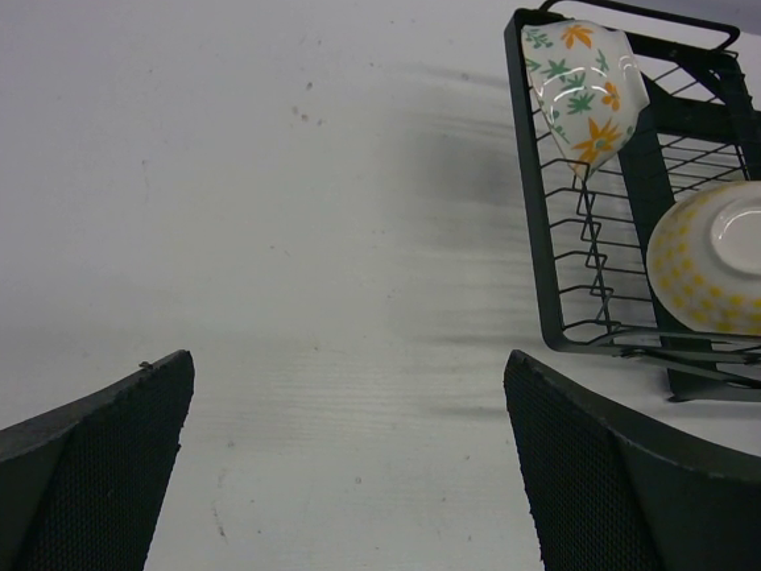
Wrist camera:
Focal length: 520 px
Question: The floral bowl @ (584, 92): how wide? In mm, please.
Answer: 72 mm

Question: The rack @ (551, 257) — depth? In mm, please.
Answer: 317 mm

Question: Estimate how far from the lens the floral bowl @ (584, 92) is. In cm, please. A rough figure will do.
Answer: 33 cm

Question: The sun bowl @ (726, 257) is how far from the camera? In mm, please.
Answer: 327 mm

